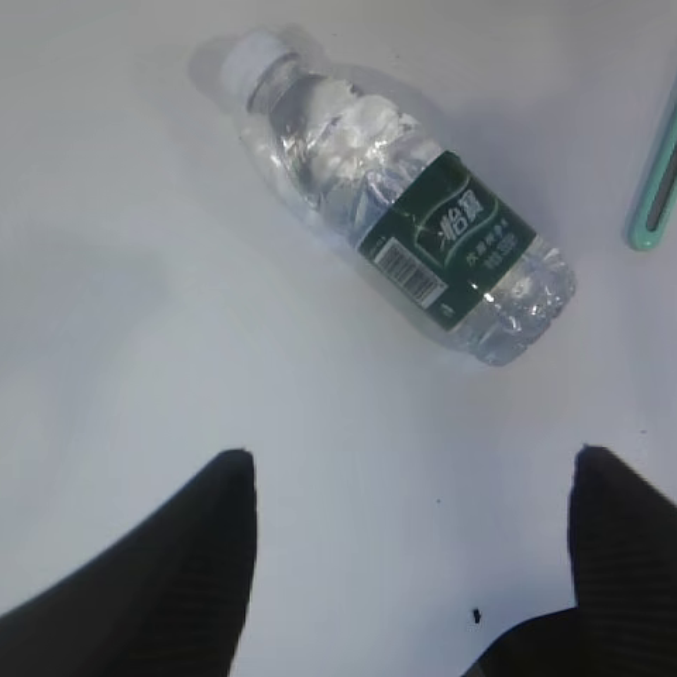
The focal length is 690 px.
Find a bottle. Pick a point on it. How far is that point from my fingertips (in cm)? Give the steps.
Where the fingertips would meet: at (412, 498), depth ~ 12.0 cm
Bottle: at (360, 161), depth ~ 28.8 cm
Forward = object depth - fingertip depth = 28.8 - 12.0 = 16.8 cm
Right of the fingertips ~ -1.8 cm
Down from the fingertips ~ -9.6 cm
Total distance = sqrt(forward**2 + right**2 + down**2) = sqrt(16.8**2 + (-1.8)**2 + (-9.6)**2) = 19.4 cm
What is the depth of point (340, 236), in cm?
33.4
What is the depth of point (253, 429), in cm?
32.5
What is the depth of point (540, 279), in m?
0.29
